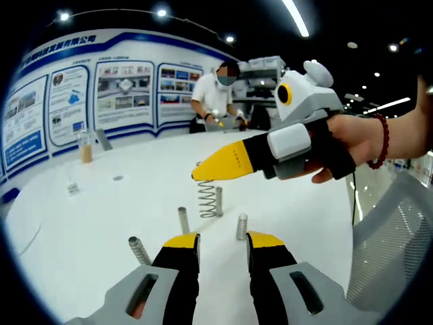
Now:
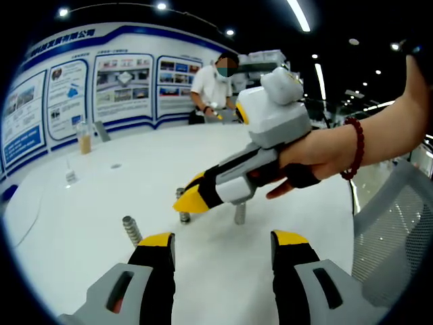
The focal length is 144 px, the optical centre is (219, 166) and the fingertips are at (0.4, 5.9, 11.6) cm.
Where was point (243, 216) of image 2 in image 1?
[245, 232]
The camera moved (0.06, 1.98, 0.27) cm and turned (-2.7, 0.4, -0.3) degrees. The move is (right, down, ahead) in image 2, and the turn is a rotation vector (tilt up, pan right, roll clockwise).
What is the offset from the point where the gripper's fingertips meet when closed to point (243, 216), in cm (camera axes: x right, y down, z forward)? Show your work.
In image 1: (245, 232)
Lens distortion: small
Without the rotation = (245, 232) rotated by (2.7, -0.4, 0.3) degrees = (243, 224)
Parallax in y = 224 - 216 = 8 px, too small to triangulate
Depth ~ 20.9 cm
Right of the camera ~ 3.6 cm
Down from the camera ~ 7.7 cm
Offset = (right, down, depth) - fingertips = (3.6, 7.7, 20.9) - (0.4, 5.9, 11.6) = (3.2, 1.8, 9.3) cm
Would closing now pinch that exact spot? no
